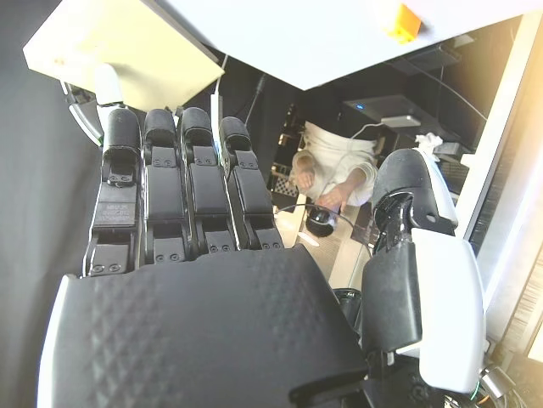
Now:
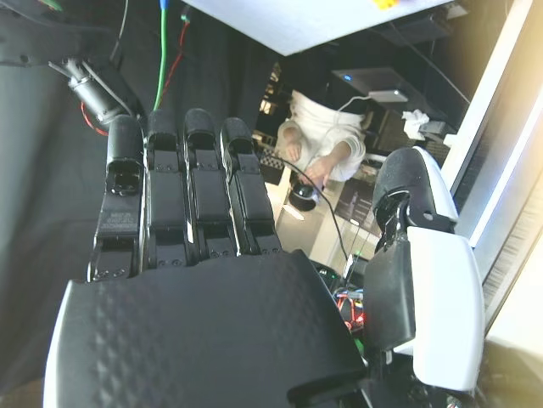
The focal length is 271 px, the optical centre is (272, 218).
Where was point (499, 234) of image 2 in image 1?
[532, 249]
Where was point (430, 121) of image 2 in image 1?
[444, 143]
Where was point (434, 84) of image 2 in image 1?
[446, 108]
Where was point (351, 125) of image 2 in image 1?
[364, 151]
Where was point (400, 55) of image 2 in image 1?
[410, 83]
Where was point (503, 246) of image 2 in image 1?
[538, 261]
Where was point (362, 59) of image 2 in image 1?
[373, 88]
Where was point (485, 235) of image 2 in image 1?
[518, 251]
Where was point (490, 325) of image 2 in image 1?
[534, 346]
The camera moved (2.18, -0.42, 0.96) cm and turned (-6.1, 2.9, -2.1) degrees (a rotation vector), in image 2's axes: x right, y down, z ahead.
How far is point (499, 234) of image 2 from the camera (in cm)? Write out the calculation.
In image 1: (532, 249)
Lens distortion: too large to triangulate
Depth ~ 34.8 cm
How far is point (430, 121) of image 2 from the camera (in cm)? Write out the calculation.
In image 1: (444, 143)
Lens distortion: small
With the camera's turn undone = (444, 143) rotated by (6.1, -2.9, 2.1) degrees = (434, 120)
Shift in x = 434 - 430 = 4 px, too small to triangulate
Depth ~ 94.0 cm
